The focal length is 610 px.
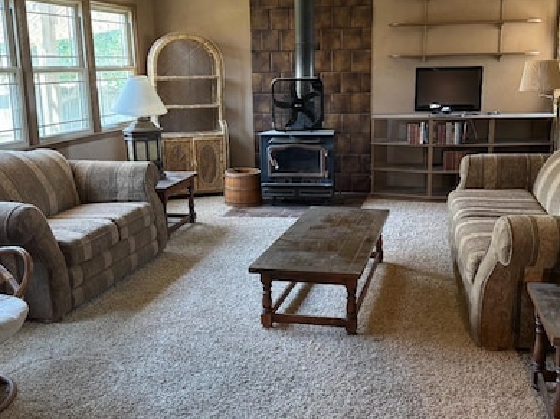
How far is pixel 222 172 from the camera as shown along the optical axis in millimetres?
6771

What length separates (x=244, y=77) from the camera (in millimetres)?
7030

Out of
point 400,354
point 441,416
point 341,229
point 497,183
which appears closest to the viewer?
point 441,416

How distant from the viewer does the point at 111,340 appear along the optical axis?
3.27 metres

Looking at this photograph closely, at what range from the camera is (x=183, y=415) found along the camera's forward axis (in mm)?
2526

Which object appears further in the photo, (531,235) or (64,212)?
(64,212)

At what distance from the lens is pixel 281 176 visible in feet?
20.9

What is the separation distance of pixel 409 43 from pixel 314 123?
4.50ft

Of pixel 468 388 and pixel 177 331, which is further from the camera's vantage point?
pixel 177 331

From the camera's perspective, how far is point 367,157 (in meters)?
6.83

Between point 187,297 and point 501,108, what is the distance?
169 inches

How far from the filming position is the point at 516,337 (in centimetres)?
297

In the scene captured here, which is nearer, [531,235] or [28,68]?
[531,235]

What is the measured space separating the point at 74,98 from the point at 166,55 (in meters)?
1.46

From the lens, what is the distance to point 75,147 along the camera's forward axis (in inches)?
223

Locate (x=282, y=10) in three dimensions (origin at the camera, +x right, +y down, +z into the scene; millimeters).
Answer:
(36, -2223, 6772)

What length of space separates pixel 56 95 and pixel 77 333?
2.89m

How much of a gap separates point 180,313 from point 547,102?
4708mm

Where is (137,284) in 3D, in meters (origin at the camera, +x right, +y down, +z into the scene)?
(-0.95, 0.50, 4.12)

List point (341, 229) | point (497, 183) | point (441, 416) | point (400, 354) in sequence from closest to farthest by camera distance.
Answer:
1. point (441, 416)
2. point (400, 354)
3. point (341, 229)
4. point (497, 183)

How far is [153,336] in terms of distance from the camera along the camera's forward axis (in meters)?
3.31

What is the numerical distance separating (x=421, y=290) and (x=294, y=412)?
1.59 metres

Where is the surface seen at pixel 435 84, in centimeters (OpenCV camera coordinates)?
(170, -137, 654)
